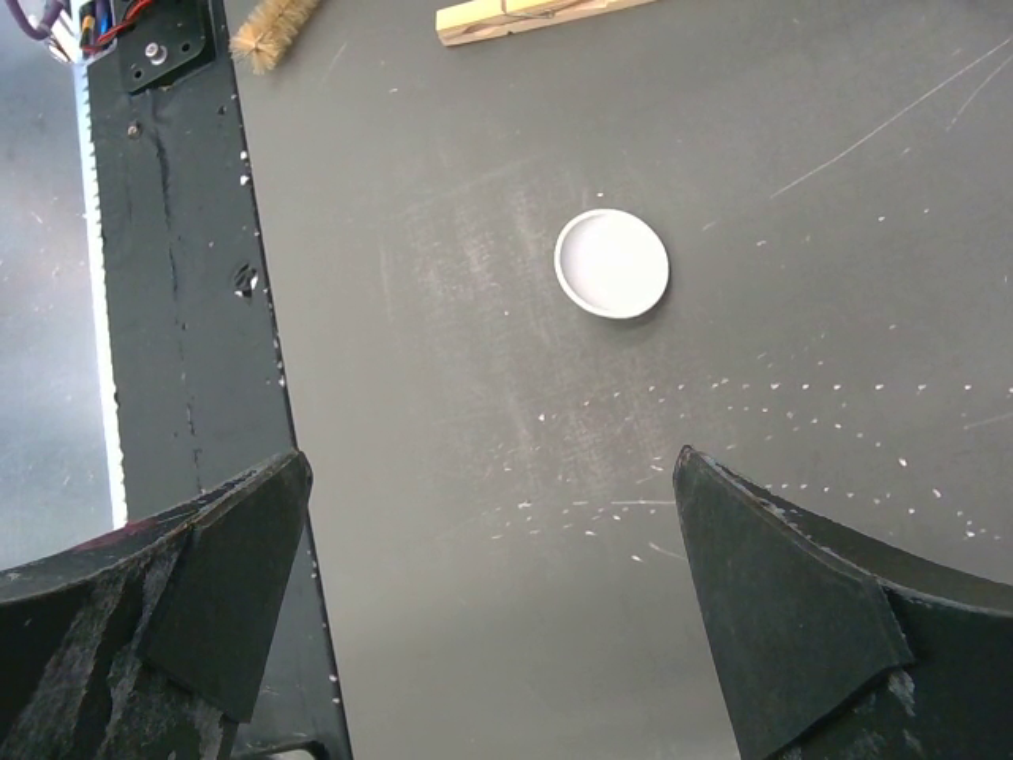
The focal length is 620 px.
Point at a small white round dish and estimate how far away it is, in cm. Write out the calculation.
Location: (610, 257)
Opposite edges: (554, 264), (668, 264)
Apparent span = 668 − 554 = 114 px
Physical span ≈ 5.3 cm
Distance = focal length × physical span ÷ apparent span = 620 × 5.3 ÷ 114 = 28.8 cm
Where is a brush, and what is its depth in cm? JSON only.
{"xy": [265, 38], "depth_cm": 36.6}
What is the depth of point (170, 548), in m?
0.089
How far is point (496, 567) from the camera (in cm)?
28.6
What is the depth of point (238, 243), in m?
0.366
